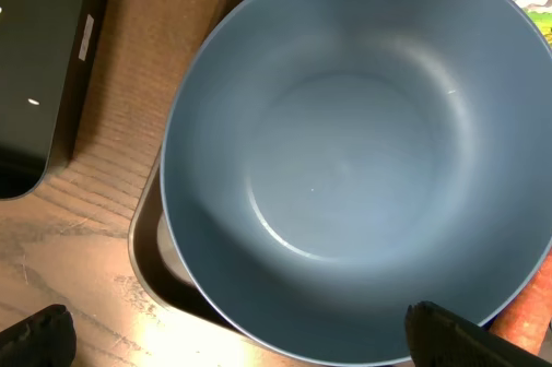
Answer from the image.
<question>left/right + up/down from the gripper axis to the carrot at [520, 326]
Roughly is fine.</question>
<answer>Right by 17 centimeters, down by 9 centimeters.</answer>
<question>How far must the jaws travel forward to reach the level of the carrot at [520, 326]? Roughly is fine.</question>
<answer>Roughly 9 centimeters.</answer>
